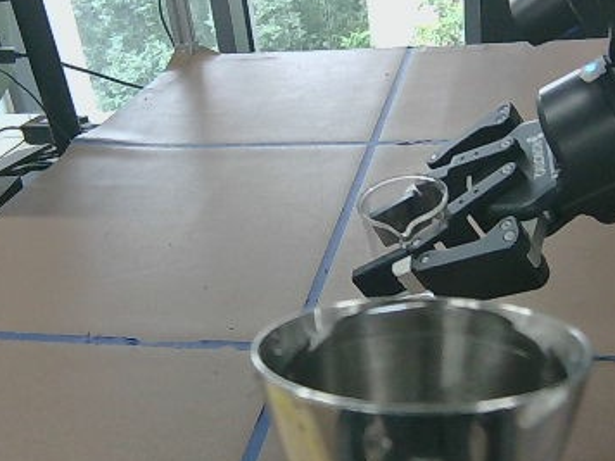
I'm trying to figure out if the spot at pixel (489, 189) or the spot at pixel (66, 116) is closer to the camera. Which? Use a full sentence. Depth-wise, of the spot at pixel (489, 189) and the spot at pixel (66, 116), the nearer is the spot at pixel (489, 189).
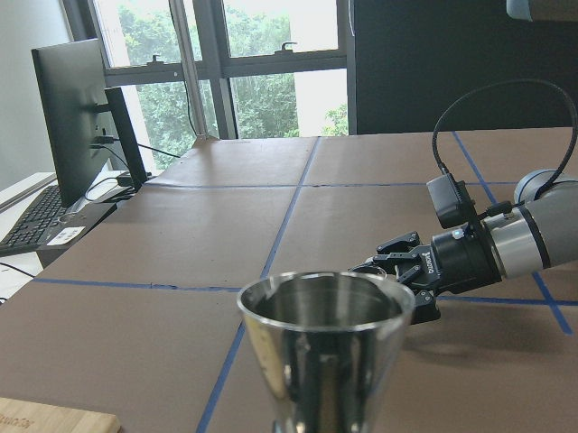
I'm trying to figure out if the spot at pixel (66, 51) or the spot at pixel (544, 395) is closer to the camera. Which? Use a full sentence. Depth-wise, of the spot at pixel (66, 51) and the spot at pixel (544, 395), the nearer is the spot at pixel (544, 395).
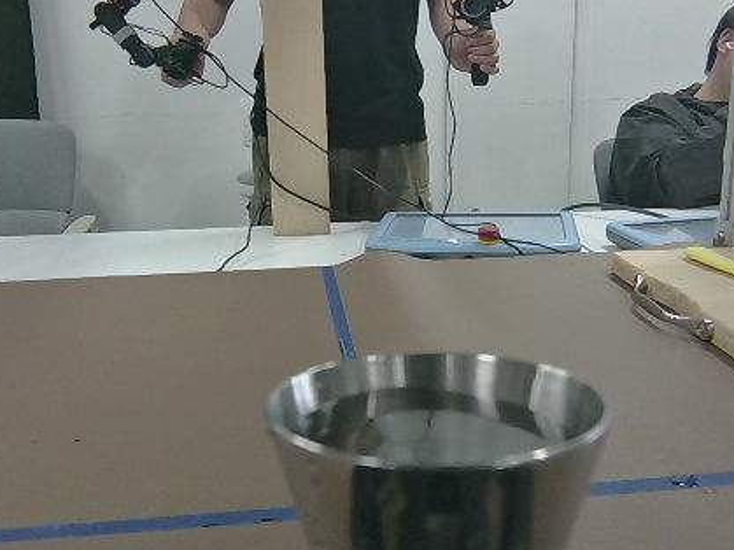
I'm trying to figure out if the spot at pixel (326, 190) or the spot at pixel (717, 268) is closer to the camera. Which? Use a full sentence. Depth-wise, of the spot at pixel (326, 190) and the spot at pixel (717, 268), the nearer is the spot at pixel (717, 268).
